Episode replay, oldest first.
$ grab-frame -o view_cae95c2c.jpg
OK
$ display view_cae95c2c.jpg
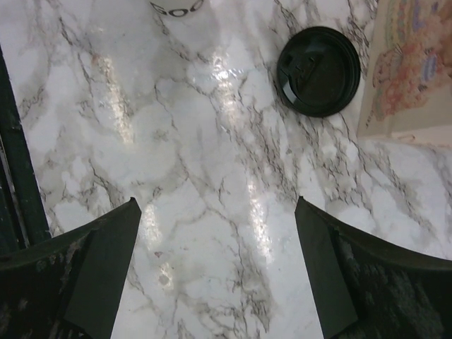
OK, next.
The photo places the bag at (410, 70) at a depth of 234 millimetres.
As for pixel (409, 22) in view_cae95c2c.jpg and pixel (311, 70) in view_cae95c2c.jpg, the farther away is pixel (311, 70) in view_cae95c2c.jpg.
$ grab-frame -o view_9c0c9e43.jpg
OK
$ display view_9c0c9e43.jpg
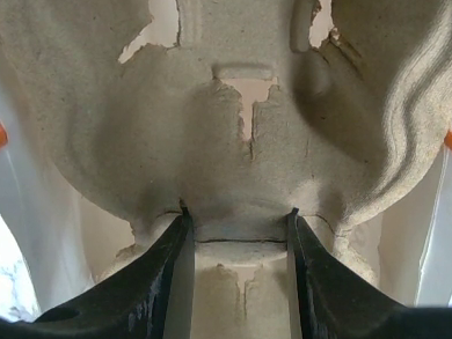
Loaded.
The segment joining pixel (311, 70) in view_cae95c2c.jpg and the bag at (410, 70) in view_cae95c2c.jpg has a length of 94 millimetres.
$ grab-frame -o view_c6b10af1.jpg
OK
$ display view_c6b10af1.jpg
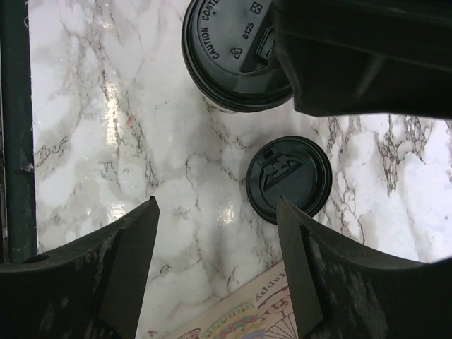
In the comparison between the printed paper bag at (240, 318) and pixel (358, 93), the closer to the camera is pixel (358, 93).
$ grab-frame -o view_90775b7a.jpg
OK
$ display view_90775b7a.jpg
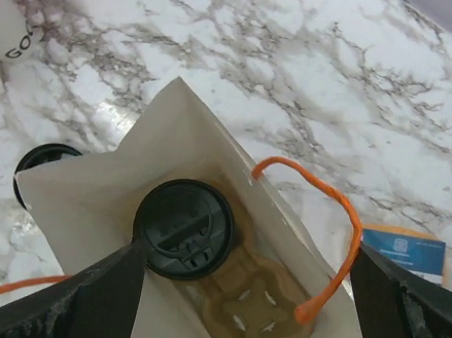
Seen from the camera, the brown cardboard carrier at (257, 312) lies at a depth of 435 millimetres.
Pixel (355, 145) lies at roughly 491 millimetres from the camera.
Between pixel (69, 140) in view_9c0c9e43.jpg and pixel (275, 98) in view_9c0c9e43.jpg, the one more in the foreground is pixel (69, 140) in view_9c0c9e43.jpg.
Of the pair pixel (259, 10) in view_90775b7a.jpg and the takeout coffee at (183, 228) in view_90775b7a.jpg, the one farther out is pixel (259, 10) in view_90775b7a.jpg.
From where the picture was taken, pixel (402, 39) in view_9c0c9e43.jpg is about 101 millimetres away.
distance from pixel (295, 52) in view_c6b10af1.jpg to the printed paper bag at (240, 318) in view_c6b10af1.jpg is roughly 296 millimetres
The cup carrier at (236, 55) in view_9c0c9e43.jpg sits 141 millimetres from the camera.
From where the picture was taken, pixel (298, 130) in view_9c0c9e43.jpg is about 143 millimetres away.
